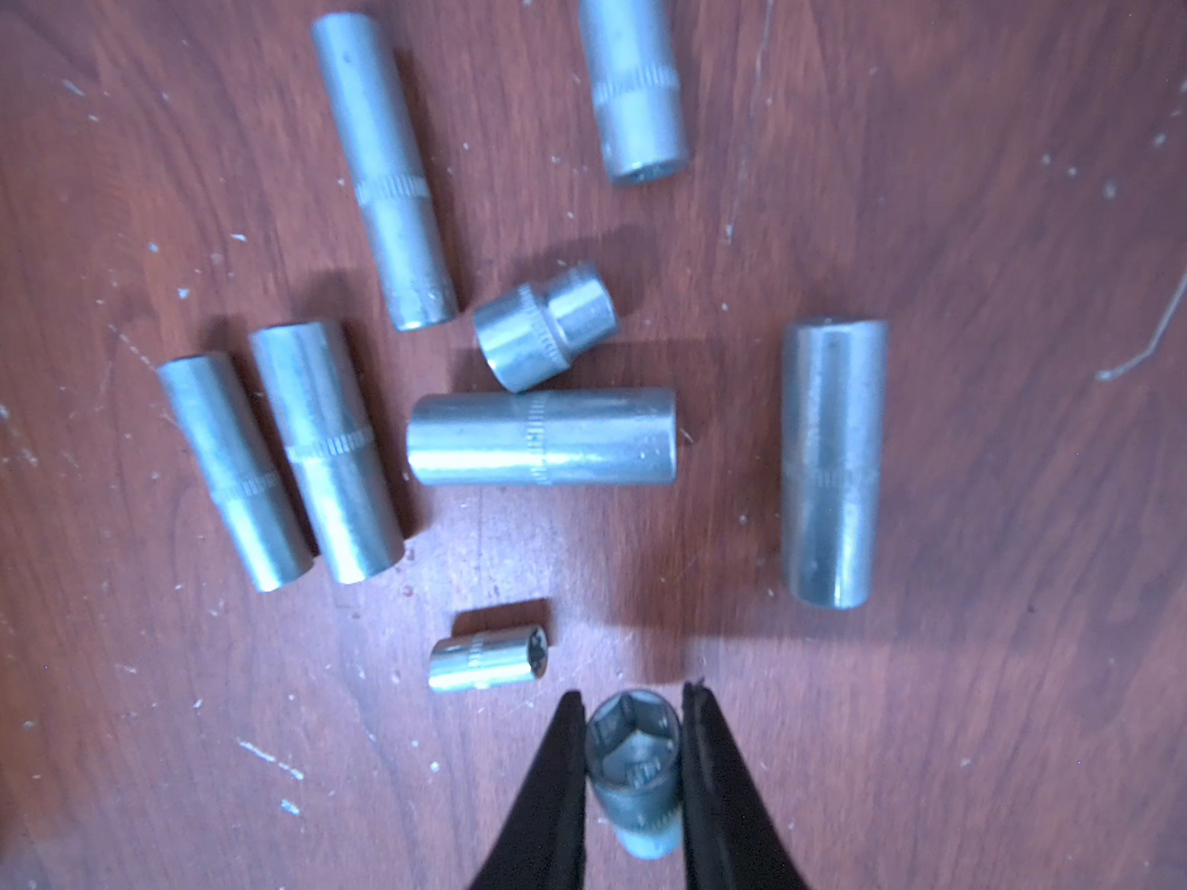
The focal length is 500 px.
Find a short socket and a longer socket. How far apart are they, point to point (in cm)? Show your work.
Short socket: at (544, 322), depth ≈ 8.1 cm
Longer socket: at (357, 60), depth ≈ 7.8 cm
Difference across the image ≈ 4.7 cm
Depth difference = 8.1 − 7.8 = 0.3 cm
Straight-line distance = √(difference across the image² + depth difference²) = √(4.7² + 0.3²) = 4.7 cm
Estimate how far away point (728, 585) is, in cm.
10.5
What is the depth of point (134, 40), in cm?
8.9
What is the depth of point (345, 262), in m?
0.096
